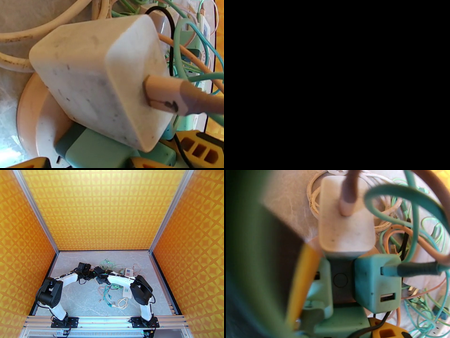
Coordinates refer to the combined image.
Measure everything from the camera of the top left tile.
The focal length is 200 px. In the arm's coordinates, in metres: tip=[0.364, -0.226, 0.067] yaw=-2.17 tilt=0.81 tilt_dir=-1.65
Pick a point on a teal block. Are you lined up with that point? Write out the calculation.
Teal block: at (101, 157)
Going straight down, the gripper lands at: (88, 160)
Error right in the picture ≈ 0.003 m
Error up in the picture ≈ 0.003 m
Picture right, in the arm's axes = (cos(yaw), sin(yaw)) = (cos(-2.17), sin(-2.17)) = (-0.564, -0.826)
Picture up, in the arm's axes = (-sin(yaw), cos(yaw)) = (0.826, -0.564)
Move = error right × picture right + error up × picture up = 0.003 × (-0.564, -0.826) + 0.003 × (0.826, -0.564) = (0.001, -0.004) m
New position = tip + move = (0.364, -0.226) + (0.001, -0.004) = (0.365, -0.230) m
Length of the move = √(0.001² + (-0.004)²) = 0.004 m
Lined up (within 0.02 m)? 0.004 < 0.02, so yes
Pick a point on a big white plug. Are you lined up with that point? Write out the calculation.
Big white plug: at (101, 77)
Going straight down, the gripper lands at: (88, 160)
Error right in the picture ≈ -0.017 m (measured in the arm's xy plane; from this camera angle, the point appears right of the landing spot)
Error up in the picture ≈ 0.048 m
Picture right, in the arm's axes = (cos(yaw), sin(yaw)) = (cos(-2.17), sin(-2.17)) = (-0.564, -0.826)
Picture up, in the arm's axes = (-sin(yaw), cos(yaw)) = (0.826, -0.564)
Move = error right × picture right + error up × picture up = -0.017 × (-0.564, -0.826) + 0.048 × (0.826, -0.564) = (0.049, -0.013) m
New position = tip + move = (0.364, -0.226) + (0.049, -0.013) = (0.413, -0.239) m
Length of the move = √(0.049² + (-0.013)²) = 0.051 m
Lined up (within 0.02 m)? 0.051 ≥ 0.02, so no
